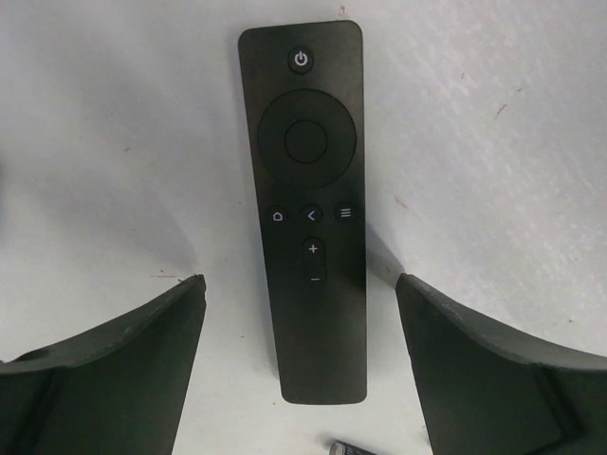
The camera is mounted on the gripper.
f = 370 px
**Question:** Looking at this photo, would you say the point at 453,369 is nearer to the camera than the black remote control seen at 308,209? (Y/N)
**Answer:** Y.

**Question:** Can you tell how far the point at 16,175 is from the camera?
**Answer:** Somewhere near 0.145 metres.

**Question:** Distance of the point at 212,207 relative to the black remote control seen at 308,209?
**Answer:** Around 0.041 metres.

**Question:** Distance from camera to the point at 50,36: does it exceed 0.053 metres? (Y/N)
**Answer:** Y.

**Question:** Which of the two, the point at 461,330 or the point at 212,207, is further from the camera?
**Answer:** It would be the point at 212,207.

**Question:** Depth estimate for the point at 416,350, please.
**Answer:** The depth is 0.124 metres.

